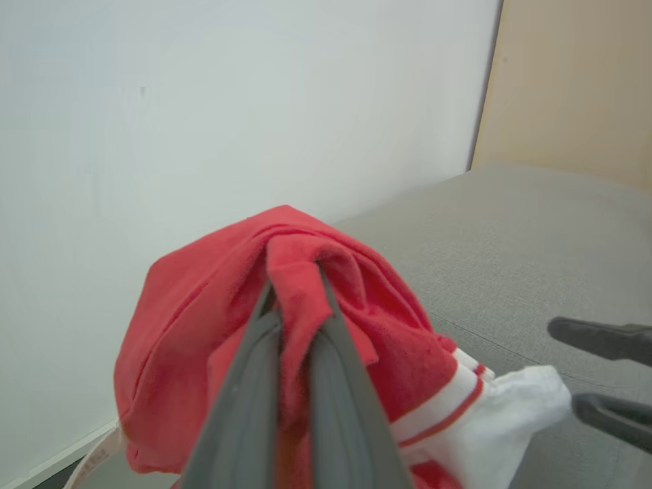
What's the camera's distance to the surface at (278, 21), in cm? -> 58.0 cm
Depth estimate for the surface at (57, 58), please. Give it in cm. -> 34.8 cm
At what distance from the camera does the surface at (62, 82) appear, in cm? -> 35.8 cm
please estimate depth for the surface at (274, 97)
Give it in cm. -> 61.8 cm
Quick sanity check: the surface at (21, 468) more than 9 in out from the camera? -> yep
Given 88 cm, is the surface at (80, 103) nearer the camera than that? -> yep
